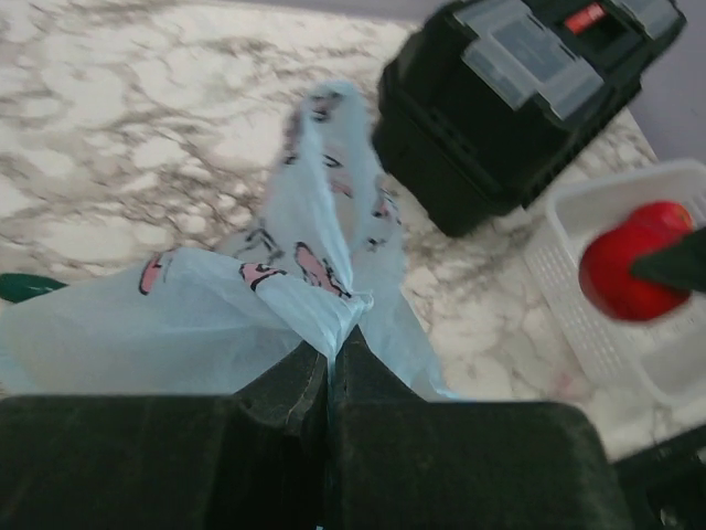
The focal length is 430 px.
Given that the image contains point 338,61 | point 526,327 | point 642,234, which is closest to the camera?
point 642,234

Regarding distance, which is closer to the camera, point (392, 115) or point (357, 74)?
point (392, 115)

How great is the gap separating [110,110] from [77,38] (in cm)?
11.3

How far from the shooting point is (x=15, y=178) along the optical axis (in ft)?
1.39

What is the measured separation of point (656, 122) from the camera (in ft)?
2.65

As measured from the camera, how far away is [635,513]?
48.2 centimetres

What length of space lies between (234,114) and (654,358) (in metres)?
0.64

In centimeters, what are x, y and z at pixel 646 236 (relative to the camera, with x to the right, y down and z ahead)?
(19.5, -2.2, 28.6)

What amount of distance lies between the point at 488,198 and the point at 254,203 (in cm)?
25.9

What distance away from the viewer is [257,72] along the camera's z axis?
57.4 cm

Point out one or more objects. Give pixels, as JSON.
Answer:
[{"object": "bag", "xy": [276, 298]}]

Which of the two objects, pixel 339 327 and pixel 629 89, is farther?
pixel 629 89

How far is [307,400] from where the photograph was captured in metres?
0.08

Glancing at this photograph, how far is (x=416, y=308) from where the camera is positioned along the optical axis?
503mm

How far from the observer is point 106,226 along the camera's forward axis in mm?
431

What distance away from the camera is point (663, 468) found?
0.52 meters

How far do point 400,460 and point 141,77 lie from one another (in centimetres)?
60.3

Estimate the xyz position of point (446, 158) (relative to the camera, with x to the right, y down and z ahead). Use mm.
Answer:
(97, -119, 462)
